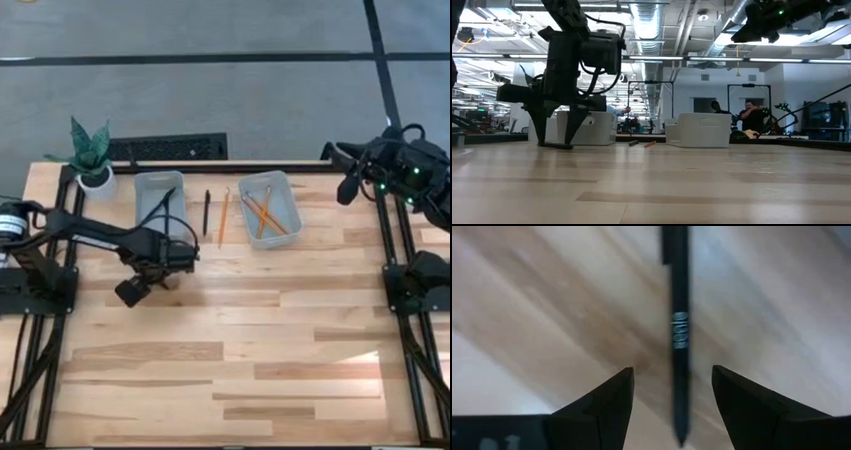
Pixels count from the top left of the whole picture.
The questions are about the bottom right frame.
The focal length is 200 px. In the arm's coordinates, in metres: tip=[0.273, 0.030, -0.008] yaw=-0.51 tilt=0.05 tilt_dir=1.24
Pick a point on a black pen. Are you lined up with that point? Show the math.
Black pen: at (679, 331)
Where the gripper would land: (672, 374)
Gap right in the image ≈ 0.002 m
Gap up in the image ≈ 0.024 m
Image right, in the arm's axes = (cos(yaw), sin(yaw)) = (cos(-0.51), sin(-0.51)) = (0.873, -0.488)
Image up, in the arm's axes = (-sin(yaw), cos(yaw)) = (0.488, 0.873)
Move = gap right × image right + gap up × image up = 0.002 × (0.873, -0.488) + 0.024 × (0.488, 0.873) = (0.013, 0.020) m
Goal = tip + move = (0.273, 0.030) + (0.013, 0.020) = (0.286, 0.050) m
Length of the move = √(0.013² + 0.020²) = 0.024 m
Lined up (within 0.02 m)? 0.024 ≥ 0.02, so no
